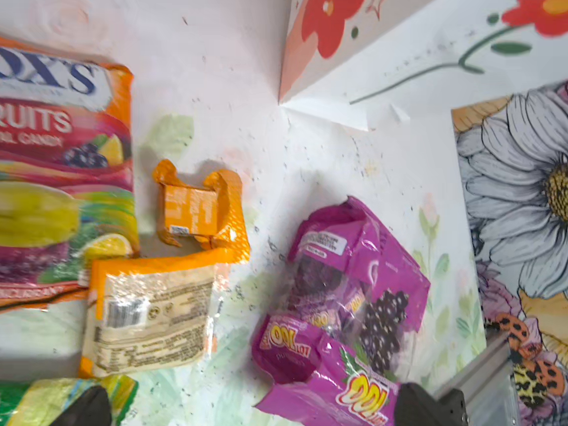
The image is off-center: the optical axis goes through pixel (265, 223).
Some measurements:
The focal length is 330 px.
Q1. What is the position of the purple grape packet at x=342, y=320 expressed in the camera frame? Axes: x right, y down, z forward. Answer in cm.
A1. (6.6, 7.5, 25.6)

